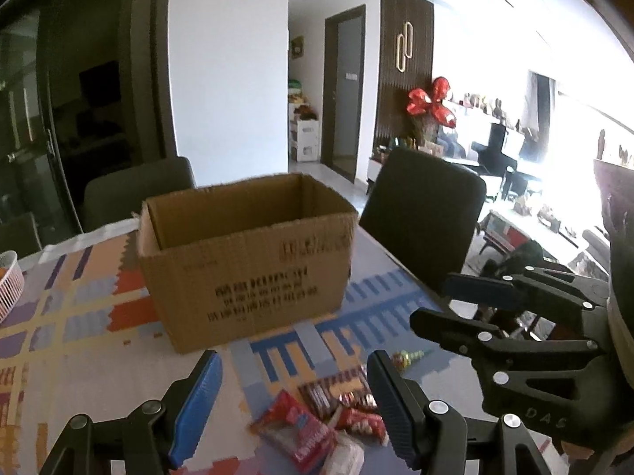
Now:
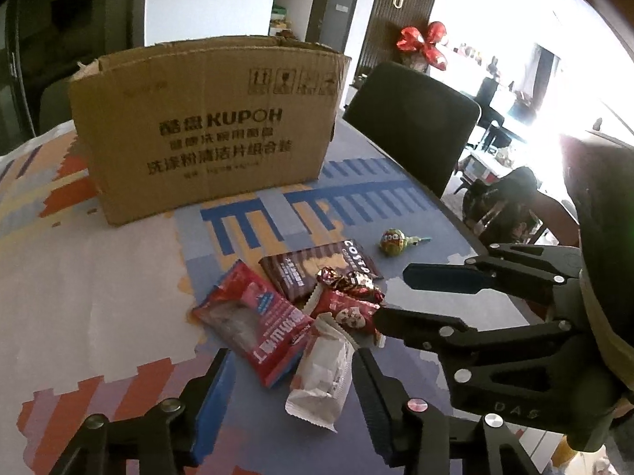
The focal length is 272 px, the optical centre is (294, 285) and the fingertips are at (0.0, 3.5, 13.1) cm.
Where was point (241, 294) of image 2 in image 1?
[285, 415]
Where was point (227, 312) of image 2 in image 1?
[276, 429]
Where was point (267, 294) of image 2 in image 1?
[303, 415]
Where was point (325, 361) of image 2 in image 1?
[341, 461]
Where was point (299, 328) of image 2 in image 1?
[325, 438]
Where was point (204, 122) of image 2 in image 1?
[248, 285]
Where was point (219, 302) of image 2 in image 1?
[270, 421]
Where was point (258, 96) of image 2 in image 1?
[288, 261]
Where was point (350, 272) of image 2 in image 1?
[363, 393]
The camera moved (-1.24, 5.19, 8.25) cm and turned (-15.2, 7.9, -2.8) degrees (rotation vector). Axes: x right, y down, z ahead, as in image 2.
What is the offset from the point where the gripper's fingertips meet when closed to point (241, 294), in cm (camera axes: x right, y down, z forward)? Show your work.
Match in image 1: (285, 415)
Lens distortion: too large to triangulate
Estimated depth ≈ 17.8 cm
Right of the camera = (x − centre x) × depth / focal length = (241 − 294) × 17.8 / 272 = -3.5 cm
Down from the camera = (y − centre y) × depth / focal length = (294 − 285) × 17.8 / 272 = 0.6 cm
From the fingertips = (right, down, depth) − fingertips = (-3.5, 0.6, 17.8) − (0.0, 3.5, 13.1) = (-3.5, -2.9, 4.7) cm
Is that point where the fingertips would close? no
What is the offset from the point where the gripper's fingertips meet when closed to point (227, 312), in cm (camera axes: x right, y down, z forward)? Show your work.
Match in image 1: (276, 429)
Lens distortion: too large to triangulate
Estimated depth ≈ 17.3 cm
Right of the camera ≈ -4.4 cm
Down from the camera ≈ 1.8 cm
From the fingertips = (right, down, depth) − fingertips = (-4.4, 1.8, 17.3) − (0.0, 3.5, 13.1) = (-4.4, -1.7, 4.2) cm
Is that point where the fingertips would close? no
